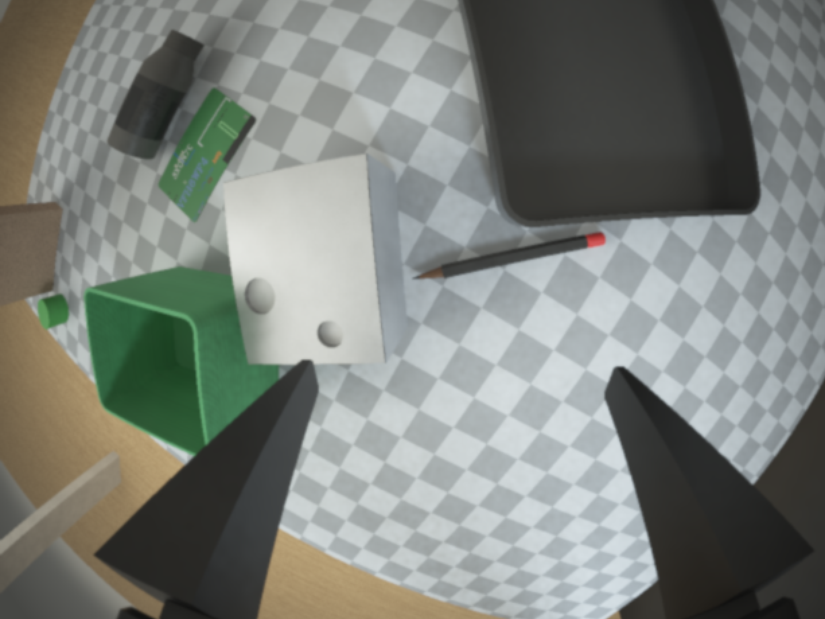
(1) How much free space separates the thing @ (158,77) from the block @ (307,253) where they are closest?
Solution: 11 centimeters
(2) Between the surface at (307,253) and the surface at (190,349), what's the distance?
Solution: 17 centimeters
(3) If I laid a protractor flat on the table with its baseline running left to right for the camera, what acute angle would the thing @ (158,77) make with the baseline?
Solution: 56°
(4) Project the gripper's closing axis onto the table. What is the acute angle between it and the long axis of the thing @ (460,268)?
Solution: 15°
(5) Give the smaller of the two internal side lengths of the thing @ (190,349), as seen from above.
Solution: 8 centimeters
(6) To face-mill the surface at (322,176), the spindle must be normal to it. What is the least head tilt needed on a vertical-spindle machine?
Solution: 0°
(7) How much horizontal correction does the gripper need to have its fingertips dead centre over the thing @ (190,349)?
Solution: 17 centimeters
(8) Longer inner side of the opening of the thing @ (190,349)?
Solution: 10 centimeters
